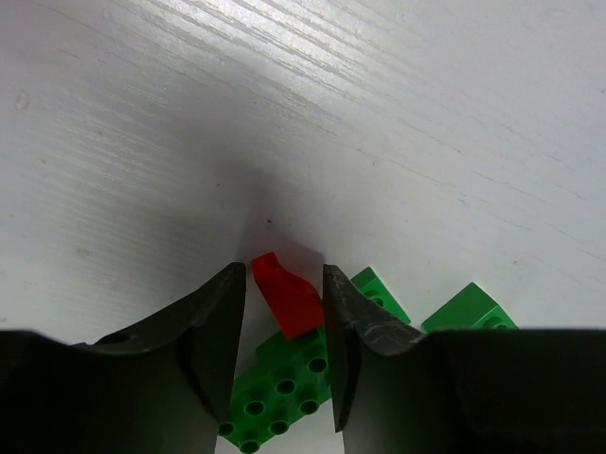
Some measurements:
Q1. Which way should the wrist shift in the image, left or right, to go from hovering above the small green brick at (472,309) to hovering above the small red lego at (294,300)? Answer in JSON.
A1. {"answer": "left"}

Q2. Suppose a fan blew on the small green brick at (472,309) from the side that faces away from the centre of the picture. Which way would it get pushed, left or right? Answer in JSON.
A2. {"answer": "left"}

